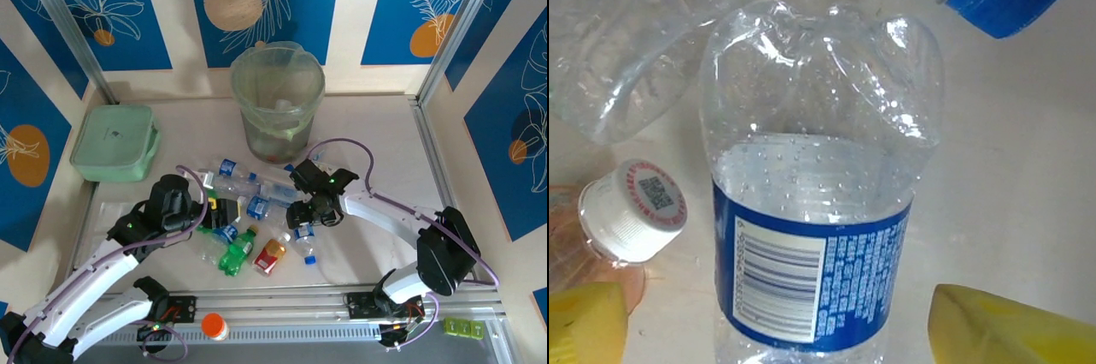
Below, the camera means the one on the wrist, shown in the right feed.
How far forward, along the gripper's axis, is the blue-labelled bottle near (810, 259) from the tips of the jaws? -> The blue-labelled bottle near (810, 259) is 2.0 cm ahead.
